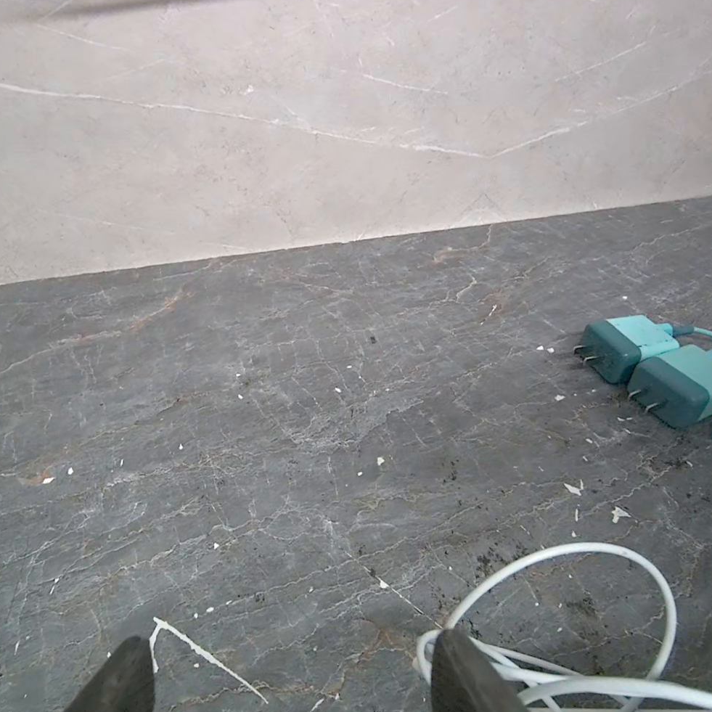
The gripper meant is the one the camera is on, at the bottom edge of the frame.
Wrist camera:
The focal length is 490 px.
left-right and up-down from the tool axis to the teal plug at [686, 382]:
0.248 meters right / 0.043 meters down
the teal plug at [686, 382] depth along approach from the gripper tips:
0.207 meters
